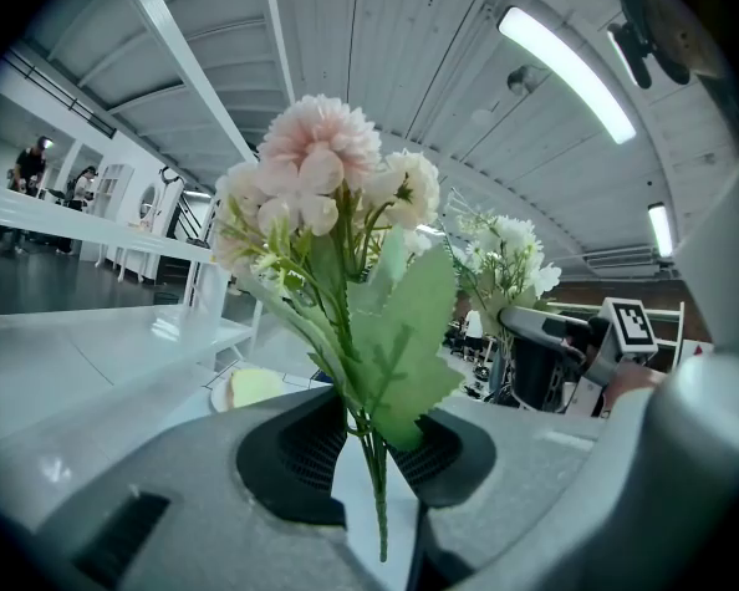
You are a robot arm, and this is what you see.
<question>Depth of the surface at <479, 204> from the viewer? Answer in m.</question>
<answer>Its depth is about 2.660 m.</answer>
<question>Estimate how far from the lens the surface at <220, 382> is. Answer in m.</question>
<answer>About 0.313 m from the camera.</answer>
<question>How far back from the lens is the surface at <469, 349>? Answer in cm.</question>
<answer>It's about 441.7 cm away.</answer>
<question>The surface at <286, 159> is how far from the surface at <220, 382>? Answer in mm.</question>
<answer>Approximately 441 mm.</answer>
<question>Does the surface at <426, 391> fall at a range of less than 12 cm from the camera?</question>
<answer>yes</answer>
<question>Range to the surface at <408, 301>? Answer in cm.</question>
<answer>Somewhere near 6.6 cm.</answer>
